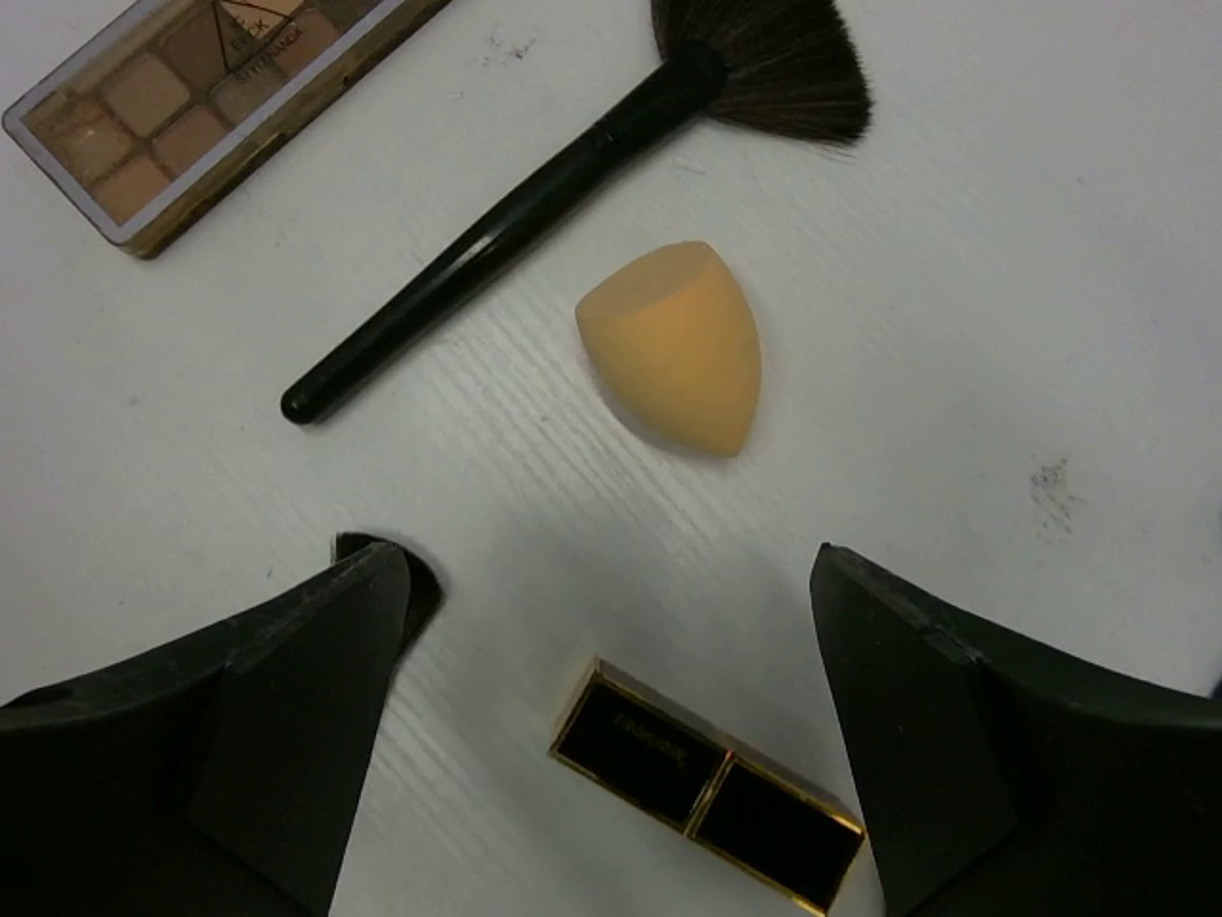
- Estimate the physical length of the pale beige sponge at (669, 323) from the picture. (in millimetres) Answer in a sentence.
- Measured end to end, the pale beige sponge at (669, 323) is approximately 54 mm.
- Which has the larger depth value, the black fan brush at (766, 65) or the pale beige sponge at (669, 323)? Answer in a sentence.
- Of the black fan brush at (766, 65) and the pale beige sponge at (669, 323), the more distant from the viewpoint is the black fan brush.
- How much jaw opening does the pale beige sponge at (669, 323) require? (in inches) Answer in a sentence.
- The span of the pale beige sponge at (669, 323) from edge to edge is 1.5 in.
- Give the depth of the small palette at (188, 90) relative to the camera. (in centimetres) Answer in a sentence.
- Seen from the camera, the small palette at (188, 90) lies at a depth of 20.5 cm.
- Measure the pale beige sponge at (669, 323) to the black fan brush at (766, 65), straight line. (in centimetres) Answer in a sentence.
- The actual distance between the pale beige sponge at (669, 323) and the black fan brush at (766, 65) is close to 9.3 cm.
